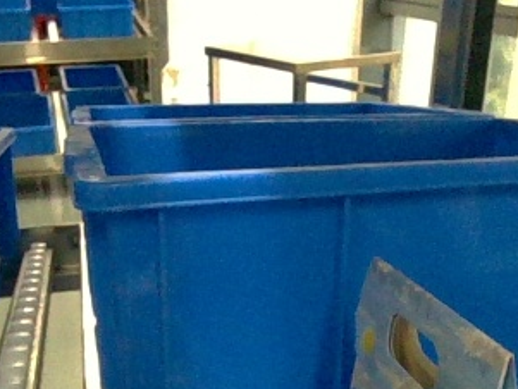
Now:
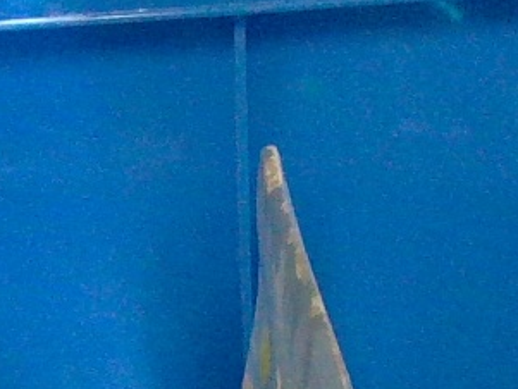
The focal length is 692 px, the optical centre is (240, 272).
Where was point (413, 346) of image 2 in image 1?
hidden
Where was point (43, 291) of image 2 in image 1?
[223, 339]
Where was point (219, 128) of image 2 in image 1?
[327, 249]
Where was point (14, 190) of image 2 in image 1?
[219, 281]
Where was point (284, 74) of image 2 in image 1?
[361, 222]
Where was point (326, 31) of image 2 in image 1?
[381, 202]
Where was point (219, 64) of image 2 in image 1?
[331, 217]
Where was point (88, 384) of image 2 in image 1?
out of view
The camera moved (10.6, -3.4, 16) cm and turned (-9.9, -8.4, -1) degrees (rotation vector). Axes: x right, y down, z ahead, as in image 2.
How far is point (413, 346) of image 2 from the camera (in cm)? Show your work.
Same point in image 1: hidden, so can't triangulate
Depth by eye ≈ 23.4 cm
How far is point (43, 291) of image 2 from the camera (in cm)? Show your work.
Same point in image 1: (223, 339)
Lens distortion: small
With the camera's turn undone = (223, 339) rotated by (9.9, 8.4, 1) degrees = (325, 220)
Shift in x = 325 − 43 = 282 px
Pixels from centre = 325 − 240 = 85 px
Depth = (focal length × move right − pixels from centre × move ahead) / shift = (692 × 10.6 − 85 × 16) / 282 = (7335.2 − 1360) / 282 = 5975.2 / 282 = 21.2 cm
